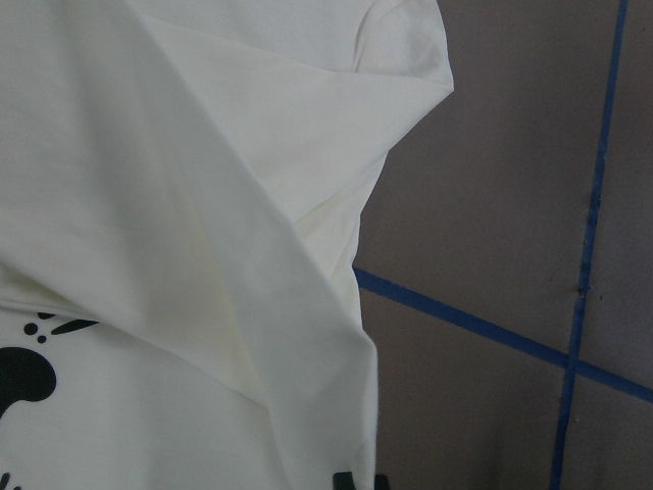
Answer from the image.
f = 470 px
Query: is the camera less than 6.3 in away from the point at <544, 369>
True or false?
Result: False
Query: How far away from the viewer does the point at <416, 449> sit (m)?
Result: 0.271
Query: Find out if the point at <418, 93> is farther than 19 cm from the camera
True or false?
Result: True
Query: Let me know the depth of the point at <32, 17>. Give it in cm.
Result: 21.2
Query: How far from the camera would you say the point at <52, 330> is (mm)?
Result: 197
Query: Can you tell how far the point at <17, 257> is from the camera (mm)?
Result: 192
